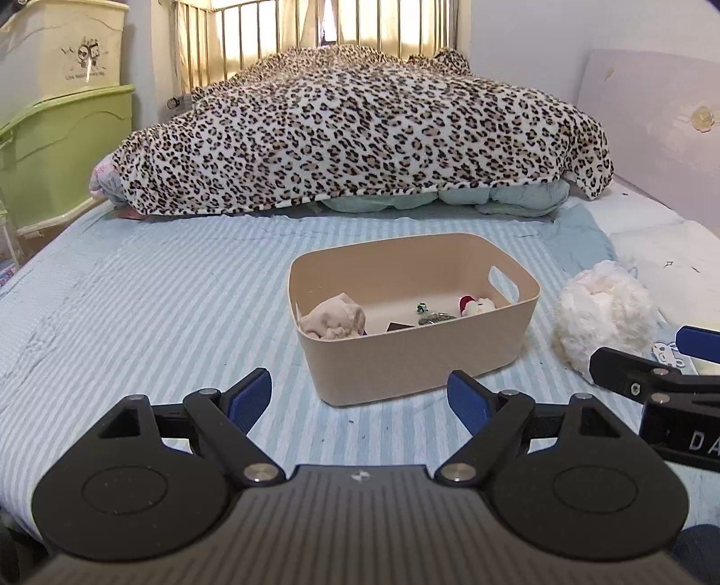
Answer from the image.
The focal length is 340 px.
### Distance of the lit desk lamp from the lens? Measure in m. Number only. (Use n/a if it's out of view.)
n/a

